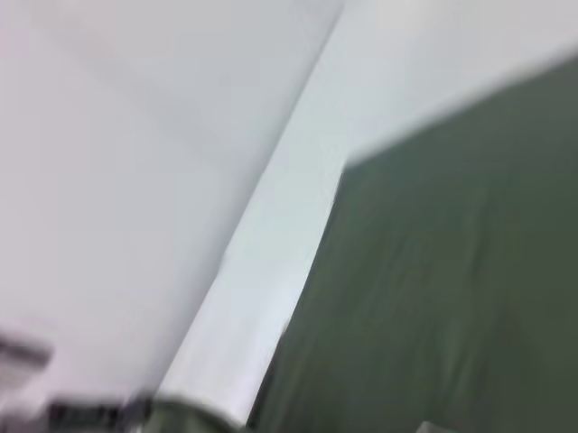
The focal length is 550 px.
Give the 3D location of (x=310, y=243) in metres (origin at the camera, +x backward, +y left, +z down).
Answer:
(-0.727, -0.021, 0.033)

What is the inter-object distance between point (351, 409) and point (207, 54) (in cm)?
74.5

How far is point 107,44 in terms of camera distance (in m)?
0.915

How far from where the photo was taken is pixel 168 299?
95.6 cm

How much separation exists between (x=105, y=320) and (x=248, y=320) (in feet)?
0.965

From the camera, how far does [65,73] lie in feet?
2.876

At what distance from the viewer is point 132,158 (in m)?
0.933

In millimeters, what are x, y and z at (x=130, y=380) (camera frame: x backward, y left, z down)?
(-917, 272, 270)

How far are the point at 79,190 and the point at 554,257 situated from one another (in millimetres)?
719

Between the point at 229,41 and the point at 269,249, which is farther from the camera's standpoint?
the point at 229,41

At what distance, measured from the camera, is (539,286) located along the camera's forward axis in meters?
0.407

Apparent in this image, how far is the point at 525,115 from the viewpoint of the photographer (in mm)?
531

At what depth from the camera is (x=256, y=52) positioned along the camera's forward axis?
3.537 feet

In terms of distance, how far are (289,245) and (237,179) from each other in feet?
1.032

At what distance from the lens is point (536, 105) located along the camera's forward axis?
0.525 m

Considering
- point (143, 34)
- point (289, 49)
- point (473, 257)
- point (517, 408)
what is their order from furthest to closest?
point (289, 49) > point (143, 34) > point (473, 257) > point (517, 408)

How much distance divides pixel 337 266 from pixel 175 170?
17.69 inches

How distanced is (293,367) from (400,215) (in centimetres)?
20.2

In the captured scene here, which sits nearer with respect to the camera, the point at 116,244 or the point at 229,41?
the point at 116,244

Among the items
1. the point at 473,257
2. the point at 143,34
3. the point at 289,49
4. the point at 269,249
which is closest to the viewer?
the point at 473,257

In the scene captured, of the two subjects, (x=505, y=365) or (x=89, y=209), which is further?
(x=89, y=209)

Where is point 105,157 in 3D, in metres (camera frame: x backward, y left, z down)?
(-0.907, 0.311, -0.101)

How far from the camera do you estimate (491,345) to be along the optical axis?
40.9 cm
